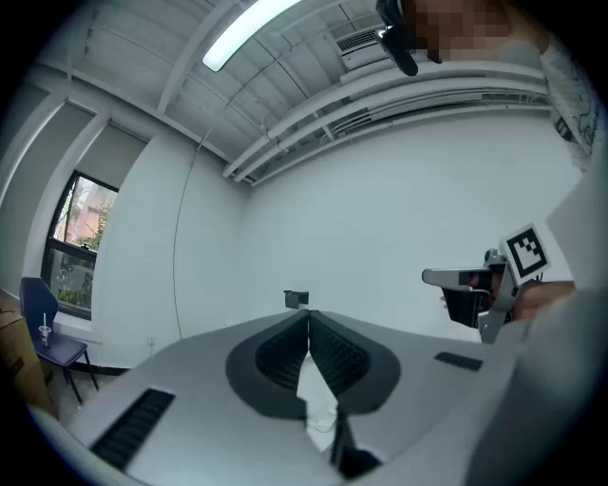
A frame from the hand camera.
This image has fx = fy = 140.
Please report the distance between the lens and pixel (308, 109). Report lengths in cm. 99.3
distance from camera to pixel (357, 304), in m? 0.869
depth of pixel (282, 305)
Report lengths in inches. 47.0
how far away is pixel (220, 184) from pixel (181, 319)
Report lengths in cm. 174.2
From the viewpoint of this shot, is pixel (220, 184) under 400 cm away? Yes
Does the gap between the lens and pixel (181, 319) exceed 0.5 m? Yes
